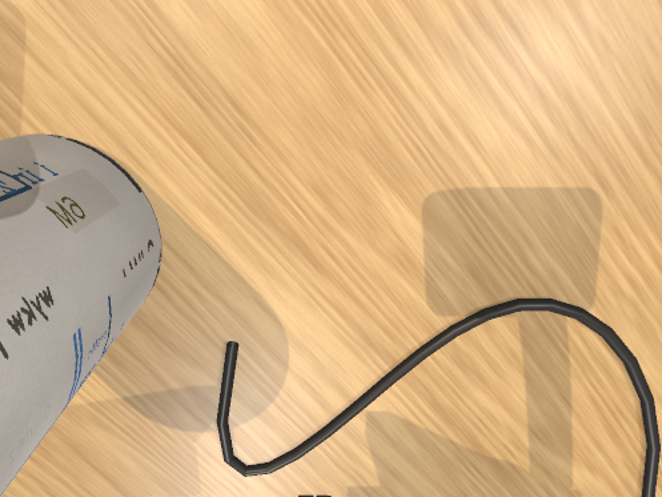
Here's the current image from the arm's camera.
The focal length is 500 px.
Q: What is the distance between the camera and the spot at (251,309)?
A: about 0.172 meters
Q: How far is the spot at (561,464) away from the spot at (251,309)?
A: about 0.137 meters
Q: Verify: the spot at (601,156) has smaller depth from the camera than the spot at (537,364). (Y/N)
A: Y
Q: Compute the depth of the spot at (83,145) in camera coordinates.
A: about 0.144 meters
Q: What's the range from the camera to the spot at (161,316)?
A: about 0.172 meters
Q: How far away from the viewer does the spot at (561,464) sit?
A: about 0.199 meters
Q: Is distance camera to the spot at (200,379) smaller than 0.3 meters? (Y/N)
A: Y
